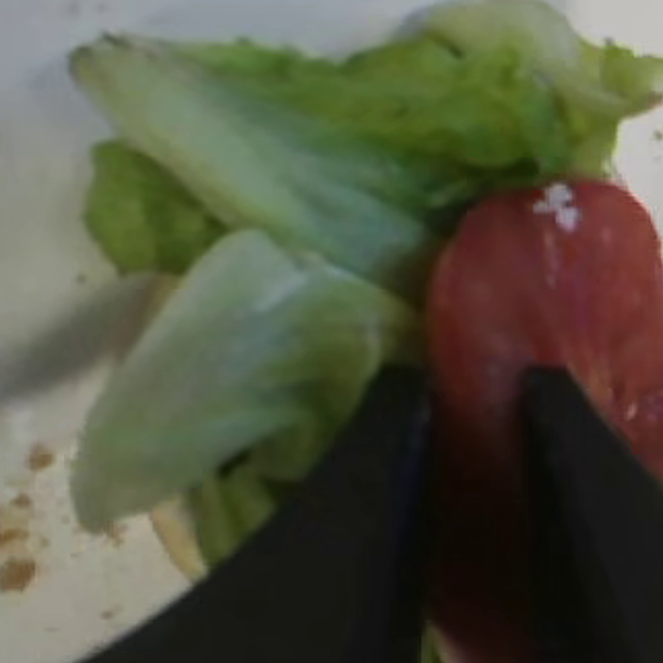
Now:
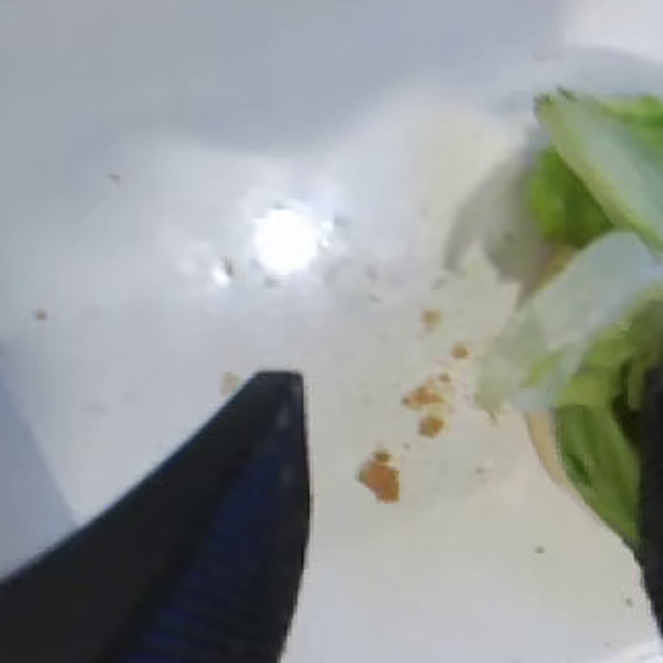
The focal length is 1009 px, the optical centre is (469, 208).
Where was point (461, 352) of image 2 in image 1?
[42, 458]
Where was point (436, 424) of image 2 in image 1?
[24, 569]
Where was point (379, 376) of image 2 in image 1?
out of view
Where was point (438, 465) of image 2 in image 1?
[42, 625]
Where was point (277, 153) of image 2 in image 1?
out of view
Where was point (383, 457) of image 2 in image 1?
out of view
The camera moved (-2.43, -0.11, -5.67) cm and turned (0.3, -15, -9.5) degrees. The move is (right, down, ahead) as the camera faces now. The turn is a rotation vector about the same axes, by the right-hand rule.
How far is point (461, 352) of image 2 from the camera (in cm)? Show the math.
In image 1: (42, 458)
Lens distortion: small
Corrected for the turn = (42, 458) rotated by (-0.3, 15, 9.5) degrees = (295, 397)
Parallax in x = 295 − 461 = -166 px
Pixels from centre = 295 − 469 = -174 px
Depth = (focal length × move right − pixels from centre × move ahead) / parallax = (1009 × (-2.43) − (-174) × (-5.67)) / (-166) = (-2451.87 − 986.58) / (-166) = -3438.45 / (-166) = 20.7 cm
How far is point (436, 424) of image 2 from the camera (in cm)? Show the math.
In image 1: (24, 569)
Lens distortion: small
Corrected for the turn = (24, 569) rotated by (-0.3, 15, 9.5) degrees = (263, 494)
Parallax in x = 263 − 436 = -173 px
Pixels from centre = 263 − 469 = -206 px
Depth = (focal length × move right − pixels from centre × move ahead) / parallax = (1009 × (-2.43) − (-206) × (-5.67)) / (-173) = (-2451.87 − 1168.02) / (-173) = -3619.89 / (-173) = 20.9 cm
